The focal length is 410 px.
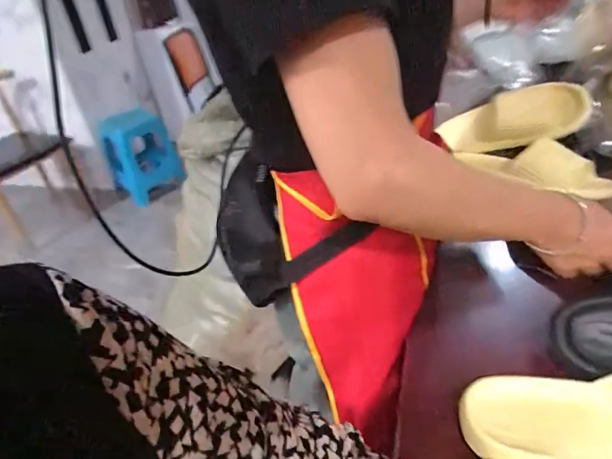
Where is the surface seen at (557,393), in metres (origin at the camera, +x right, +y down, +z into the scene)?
(0.228, 0.149, 0.369)

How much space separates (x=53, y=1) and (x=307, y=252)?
85.75 inches

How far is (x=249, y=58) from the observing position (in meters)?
0.340

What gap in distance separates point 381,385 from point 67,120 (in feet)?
7.383

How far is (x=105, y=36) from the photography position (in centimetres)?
227.8

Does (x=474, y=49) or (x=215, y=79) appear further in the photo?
(x=215, y=79)

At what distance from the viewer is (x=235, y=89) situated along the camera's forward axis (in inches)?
16.69

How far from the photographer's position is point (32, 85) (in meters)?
2.035

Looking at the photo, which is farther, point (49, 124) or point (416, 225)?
point (49, 124)

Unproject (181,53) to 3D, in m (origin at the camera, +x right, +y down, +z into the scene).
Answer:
(-0.620, -0.875, 2.025)

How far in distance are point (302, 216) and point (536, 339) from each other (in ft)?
1.034

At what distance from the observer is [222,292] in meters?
1.221

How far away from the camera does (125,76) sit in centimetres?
247.7

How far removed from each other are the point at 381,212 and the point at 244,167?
30.6cm

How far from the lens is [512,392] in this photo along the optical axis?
378mm

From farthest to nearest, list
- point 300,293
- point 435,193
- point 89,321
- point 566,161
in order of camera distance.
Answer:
point 566,161
point 300,293
point 435,193
point 89,321

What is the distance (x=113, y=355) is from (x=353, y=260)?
0.288 meters

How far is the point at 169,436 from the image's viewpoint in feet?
0.667

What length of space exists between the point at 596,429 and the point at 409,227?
23.4cm

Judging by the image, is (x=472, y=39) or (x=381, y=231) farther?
(x=472, y=39)

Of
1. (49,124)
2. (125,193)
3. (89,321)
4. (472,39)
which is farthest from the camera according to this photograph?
(125,193)

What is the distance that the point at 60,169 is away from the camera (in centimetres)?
244.3

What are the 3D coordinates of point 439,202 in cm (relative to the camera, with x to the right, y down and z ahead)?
(9.7, -1.9, 29.5)
